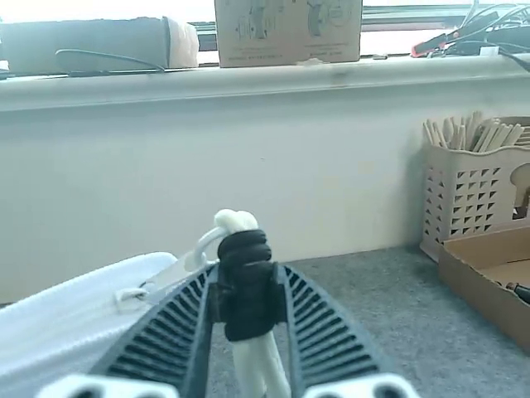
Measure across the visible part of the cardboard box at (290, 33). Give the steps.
Real size ≈ 16.2 cm
Opposite edges: (217, 33), (359, 33)
Apparent size = 359 − 217 = 142 px
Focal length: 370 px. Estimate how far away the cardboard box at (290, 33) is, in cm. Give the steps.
Depth = focal length × real size / apparent size = 370 × 16.2 / 142 = 42.2 cm
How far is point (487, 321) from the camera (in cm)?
40.5
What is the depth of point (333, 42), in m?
0.432
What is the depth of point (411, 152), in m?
0.538
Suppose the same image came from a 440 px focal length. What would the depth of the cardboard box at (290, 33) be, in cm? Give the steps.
Depth = focal length × real size / apparent size = 440 × 16.2 / 142 = 50.2 cm
